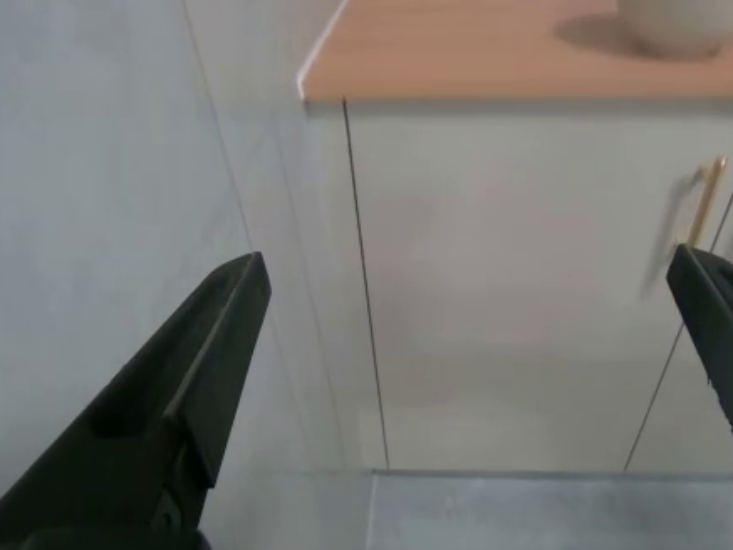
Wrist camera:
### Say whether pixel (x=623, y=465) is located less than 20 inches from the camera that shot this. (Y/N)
N

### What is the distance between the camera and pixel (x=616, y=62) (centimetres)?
~46.8 centimetres

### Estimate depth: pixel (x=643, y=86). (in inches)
~17.1 inches

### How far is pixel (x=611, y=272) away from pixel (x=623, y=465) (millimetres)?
~427 millimetres

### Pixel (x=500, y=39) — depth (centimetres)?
~53.4 centimetres

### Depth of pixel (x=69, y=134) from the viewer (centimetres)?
~18.8 centimetres

